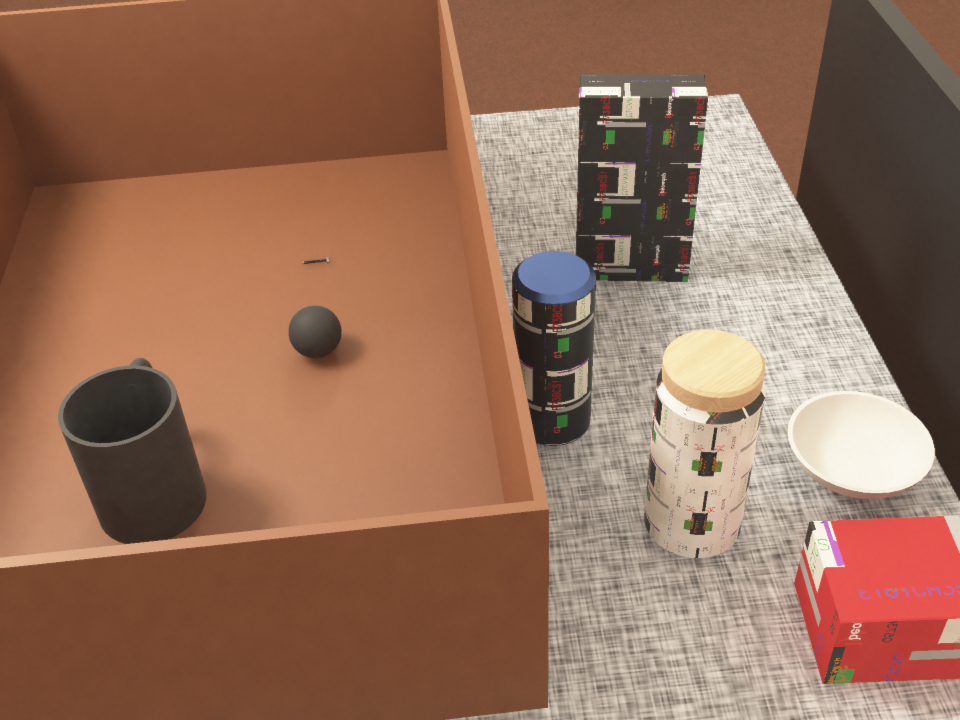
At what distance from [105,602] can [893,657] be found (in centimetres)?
41.4

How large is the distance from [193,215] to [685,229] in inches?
17.18

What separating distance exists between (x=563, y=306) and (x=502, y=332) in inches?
3.63

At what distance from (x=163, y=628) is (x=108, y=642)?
29mm

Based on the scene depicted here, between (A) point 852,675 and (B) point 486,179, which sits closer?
(A) point 852,675

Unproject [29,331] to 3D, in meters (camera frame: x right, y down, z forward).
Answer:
(-0.357, -0.023, 0.881)

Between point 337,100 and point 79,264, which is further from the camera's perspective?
point 337,100

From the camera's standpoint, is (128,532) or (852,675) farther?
(128,532)

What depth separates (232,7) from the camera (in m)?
0.95

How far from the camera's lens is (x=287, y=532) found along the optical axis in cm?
50.4

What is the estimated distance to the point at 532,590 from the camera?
548mm

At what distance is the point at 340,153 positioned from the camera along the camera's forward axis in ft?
3.45

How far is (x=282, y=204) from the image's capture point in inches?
39.43

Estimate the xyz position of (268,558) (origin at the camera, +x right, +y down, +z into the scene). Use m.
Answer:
(-0.097, 0.091, 0.510)

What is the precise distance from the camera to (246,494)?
0.74 m

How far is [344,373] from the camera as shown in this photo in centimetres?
83.0

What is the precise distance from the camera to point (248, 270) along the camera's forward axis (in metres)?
0.93
